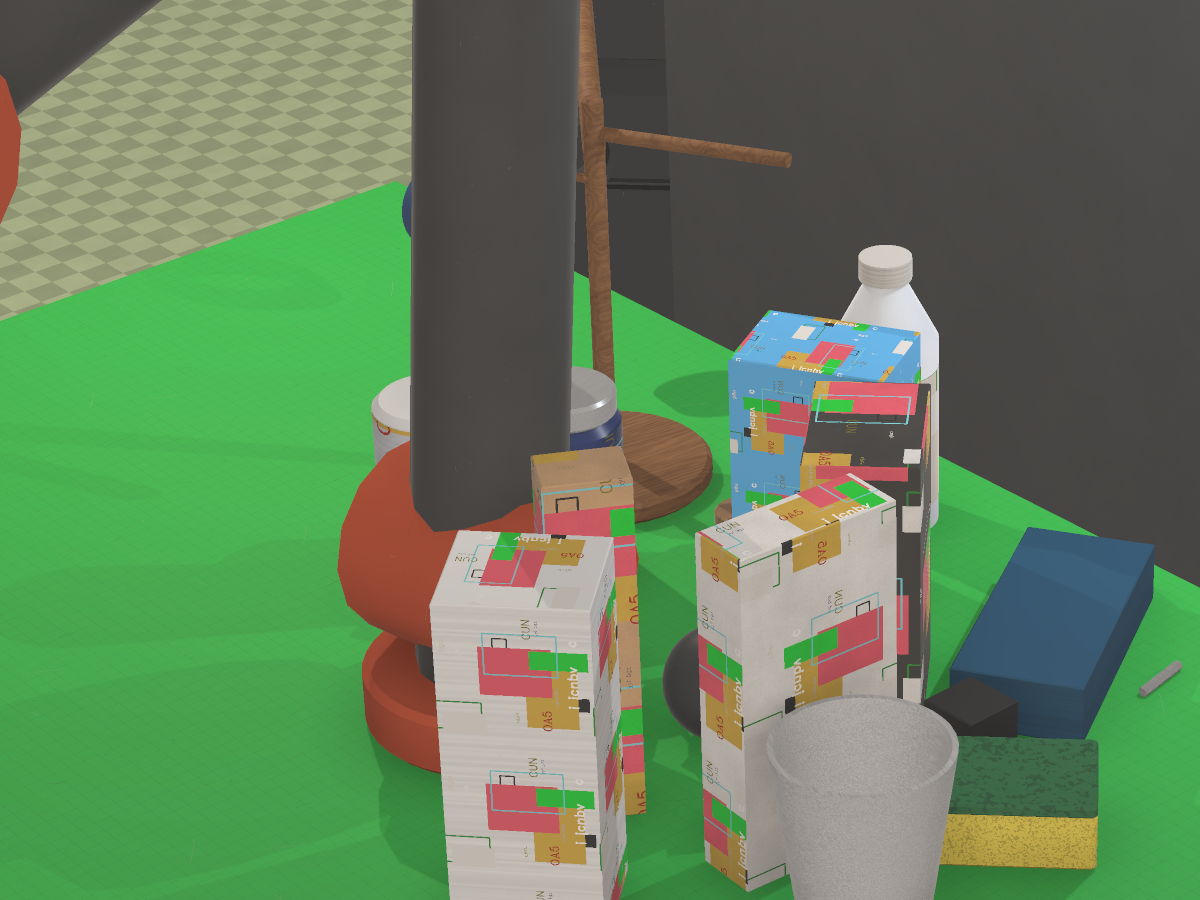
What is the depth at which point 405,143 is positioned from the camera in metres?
4.635

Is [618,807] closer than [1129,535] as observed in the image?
Yes

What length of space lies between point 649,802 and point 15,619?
410 millimetres

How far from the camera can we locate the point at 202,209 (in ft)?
14.732

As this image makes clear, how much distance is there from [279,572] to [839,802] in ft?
1.673

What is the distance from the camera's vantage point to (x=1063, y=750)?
76.99 inches

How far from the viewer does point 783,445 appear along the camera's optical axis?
2.109m

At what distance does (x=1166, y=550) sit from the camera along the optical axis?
8.435 ft

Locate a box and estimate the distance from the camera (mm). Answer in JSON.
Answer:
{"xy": [1059, 628], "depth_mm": 2064}

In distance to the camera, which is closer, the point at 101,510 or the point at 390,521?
the point at 390,521

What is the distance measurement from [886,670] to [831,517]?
9.9 cm

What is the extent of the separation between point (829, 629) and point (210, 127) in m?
2.915

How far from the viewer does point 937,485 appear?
7.325 ft

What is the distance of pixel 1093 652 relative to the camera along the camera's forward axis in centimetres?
204.1

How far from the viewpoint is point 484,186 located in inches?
75.13

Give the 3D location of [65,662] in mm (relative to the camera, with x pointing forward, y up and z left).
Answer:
(2142, -117, 294)

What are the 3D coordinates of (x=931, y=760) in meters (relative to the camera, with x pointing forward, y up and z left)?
(1.878, -0.150, -0.160)

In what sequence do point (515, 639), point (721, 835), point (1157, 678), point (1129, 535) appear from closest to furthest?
point (515, 639), point (721, 835), point (1157, 678), point (1129, 535)
